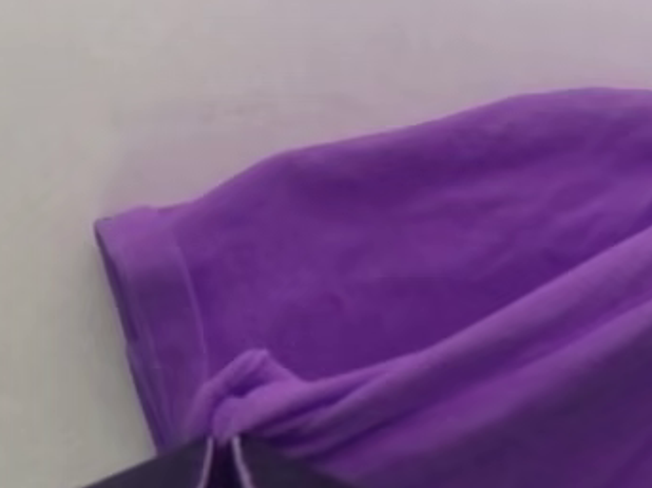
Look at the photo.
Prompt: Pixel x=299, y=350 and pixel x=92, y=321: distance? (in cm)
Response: 6.4 cm

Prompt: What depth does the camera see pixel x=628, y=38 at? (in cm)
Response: 28.2 cm

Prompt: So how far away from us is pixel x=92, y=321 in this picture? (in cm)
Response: 18.9 cm

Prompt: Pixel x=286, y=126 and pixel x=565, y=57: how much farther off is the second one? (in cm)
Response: 4.5 cm

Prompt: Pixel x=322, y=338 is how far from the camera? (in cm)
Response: 19.6 cm

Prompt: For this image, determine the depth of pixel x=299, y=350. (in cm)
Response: 19.3 cm

